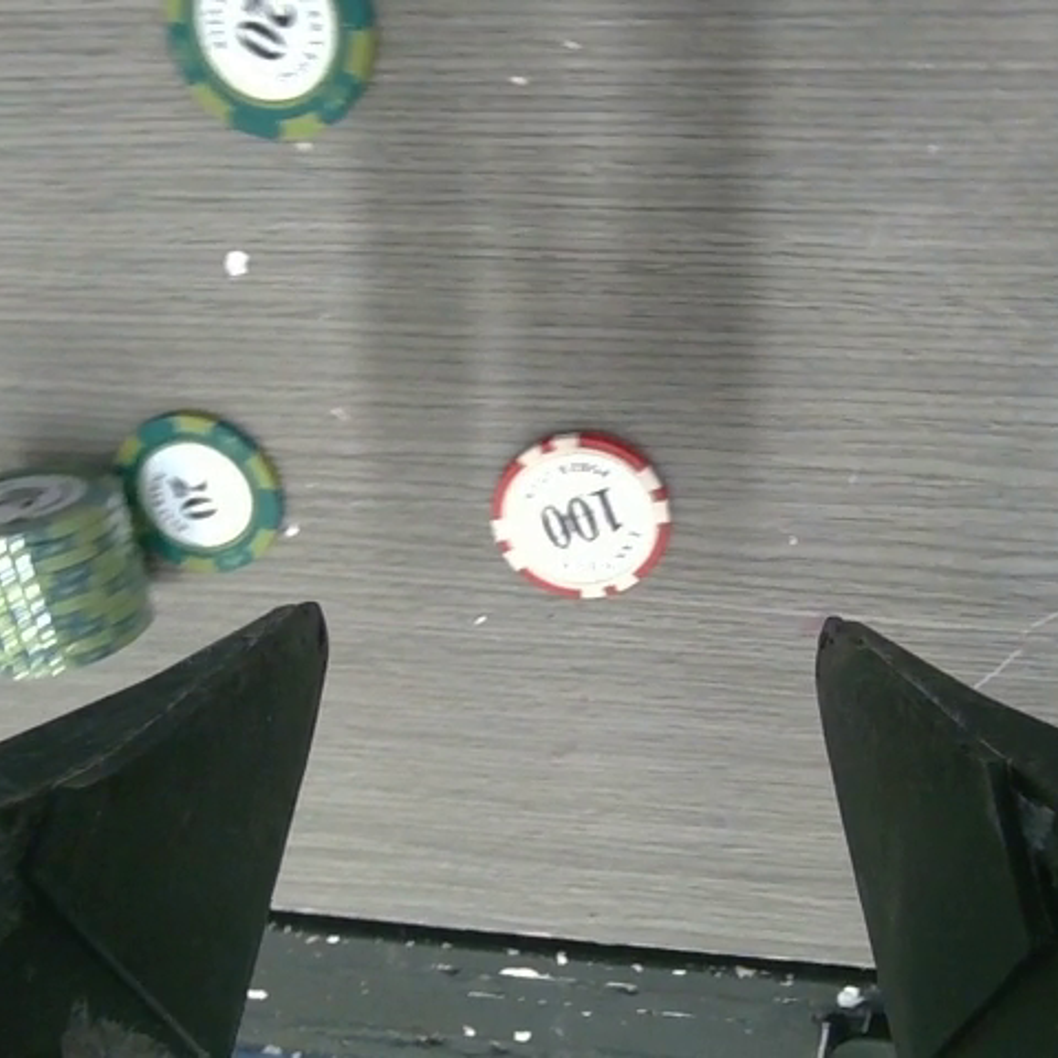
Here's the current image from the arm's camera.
Is the red-and-white chip seen at column 580, row 494's width under 3 cm?
Options: No | Yes
Answer: No
Say the depth of the green chip seen at column 276, row 56.
Options: 10.0 cm | 32.1 cm | 17.9 cm | 5.6 cm
Answer: 17.9 cm
